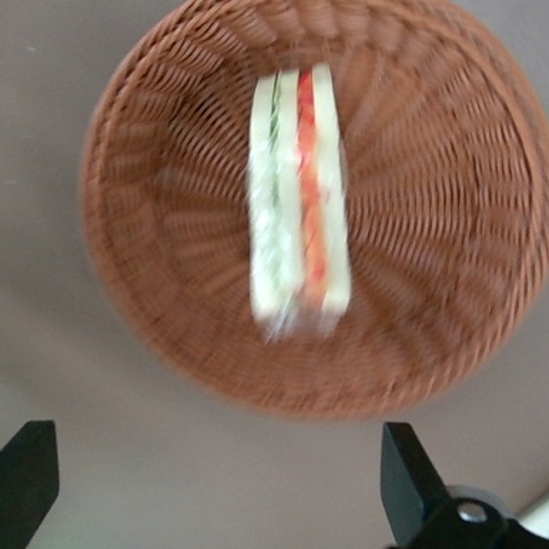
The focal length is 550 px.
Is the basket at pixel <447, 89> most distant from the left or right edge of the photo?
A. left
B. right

A. left

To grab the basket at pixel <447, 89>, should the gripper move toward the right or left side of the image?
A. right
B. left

A. right

